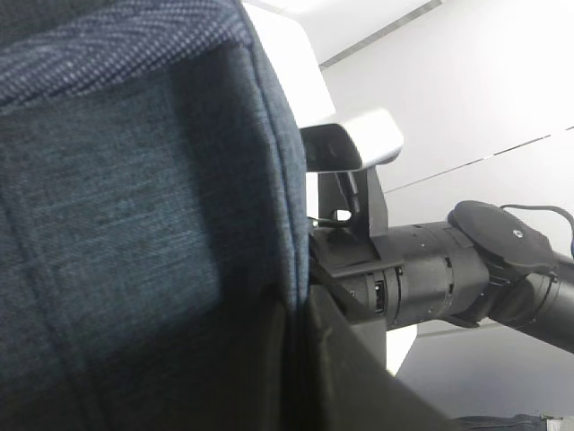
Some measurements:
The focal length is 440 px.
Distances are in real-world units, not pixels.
Distance, the spot at pixel <467, 342> to the spot at pixel <443, 203>?
52.5 cm

Which of the two, the spot at pixel <265, 374> or the spot at pixel <462, 142>, is further from the camera?
the spot at pixel <462, 142>

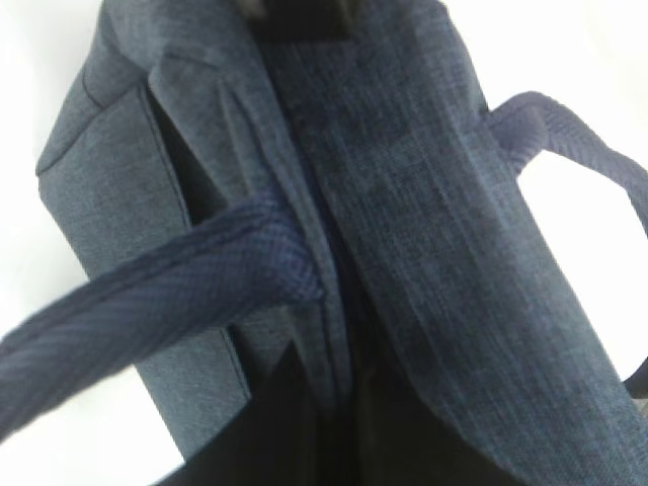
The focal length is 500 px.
Distance, the spot at pixel <228, 284> to the spot at pixel <562, 196>?
32.1 cm

Which of the two, the spot at pixel <228, 284> or the spot at pixel <562, 196>, is further from the camera?
the spot at pixel <562, 196>

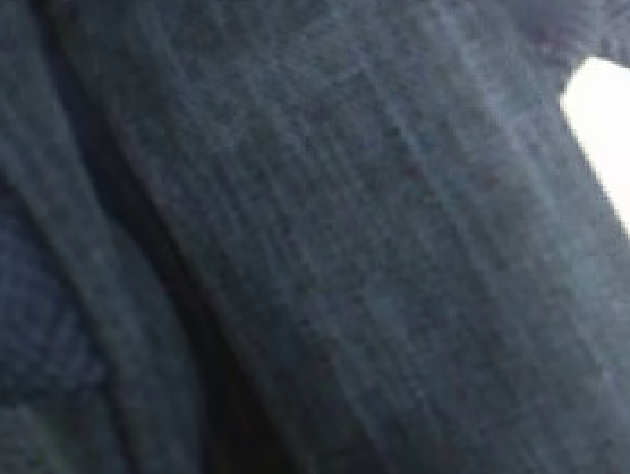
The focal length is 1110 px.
Distance, the spot at pixel <207, 305> to the spot at pixel <200, 182>?
1.2 cm

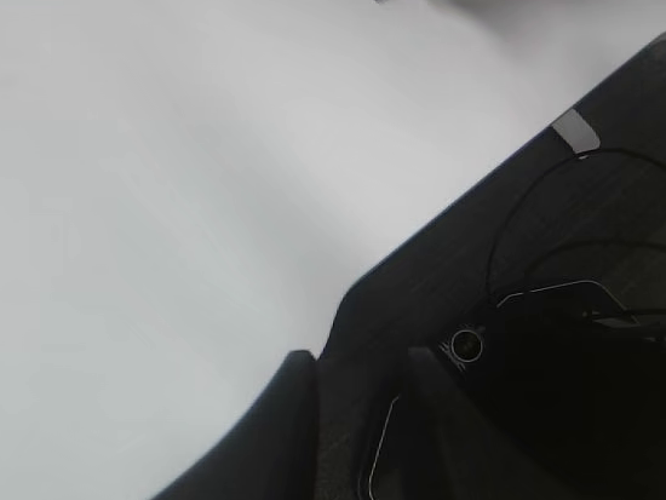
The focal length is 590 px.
Distance, the spot at pixel <495, 148> to the spot at pixel <385, 482>?
75.9 cm

